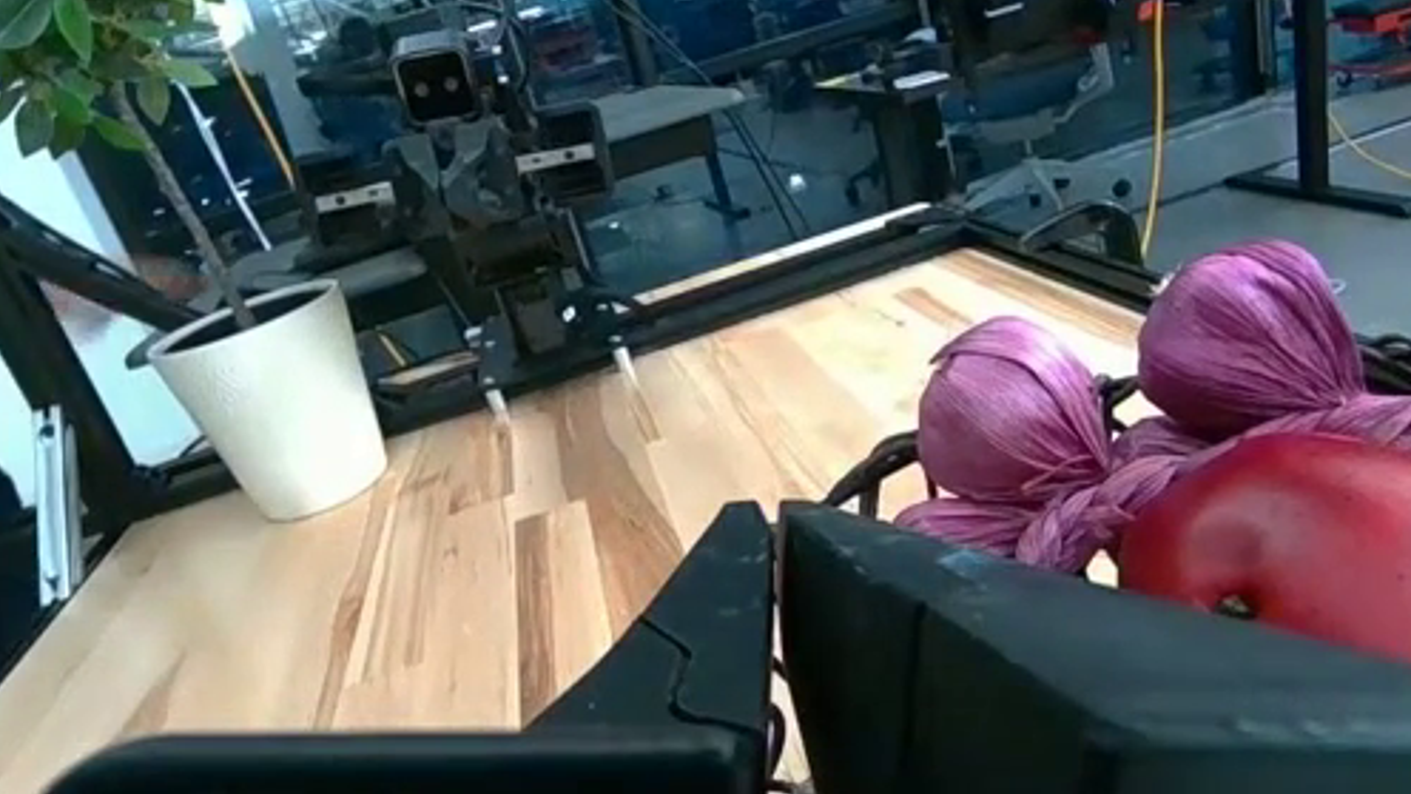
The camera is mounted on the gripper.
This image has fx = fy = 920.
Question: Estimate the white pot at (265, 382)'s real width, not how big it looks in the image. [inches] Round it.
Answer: 4 in.

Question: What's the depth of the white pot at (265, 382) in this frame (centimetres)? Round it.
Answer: 59 cm.

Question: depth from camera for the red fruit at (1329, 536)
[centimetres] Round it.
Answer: 16 cm.

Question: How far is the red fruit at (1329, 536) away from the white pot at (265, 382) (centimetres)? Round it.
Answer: 58 cm.

